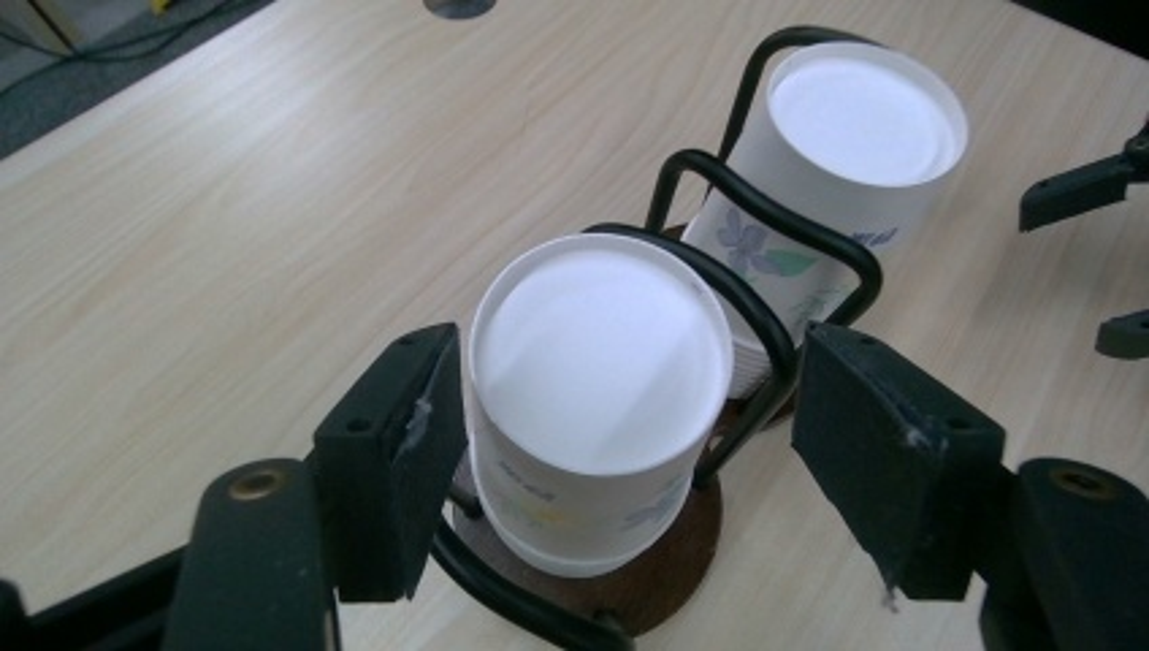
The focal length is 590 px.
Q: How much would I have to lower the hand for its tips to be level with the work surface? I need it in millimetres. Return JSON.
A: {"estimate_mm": 147}
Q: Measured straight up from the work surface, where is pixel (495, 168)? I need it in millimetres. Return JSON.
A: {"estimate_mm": 0}
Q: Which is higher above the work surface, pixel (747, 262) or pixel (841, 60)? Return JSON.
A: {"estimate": "pixel (841, 60)"}
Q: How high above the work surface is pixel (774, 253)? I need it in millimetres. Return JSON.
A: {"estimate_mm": 108}
